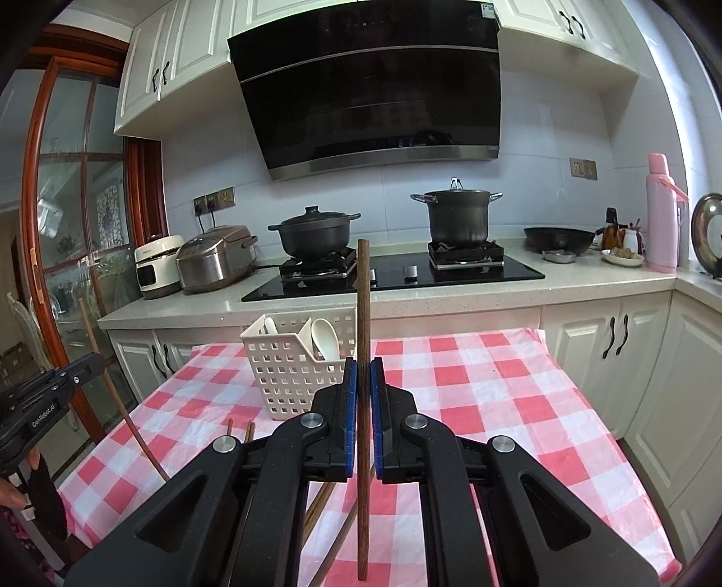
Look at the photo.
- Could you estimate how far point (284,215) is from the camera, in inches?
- I'd estimate 45.1 inches.
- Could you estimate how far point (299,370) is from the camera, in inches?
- I'd estimate 13.6 inches.
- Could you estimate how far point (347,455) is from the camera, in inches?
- I'd estimate 2.7 inches.
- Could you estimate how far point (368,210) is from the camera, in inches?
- I'd estimate 43.2 inches.
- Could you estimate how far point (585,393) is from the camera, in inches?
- I'd estimate 24.6 inches.
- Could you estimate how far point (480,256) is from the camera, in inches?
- I'd estimate 29.2 inches.
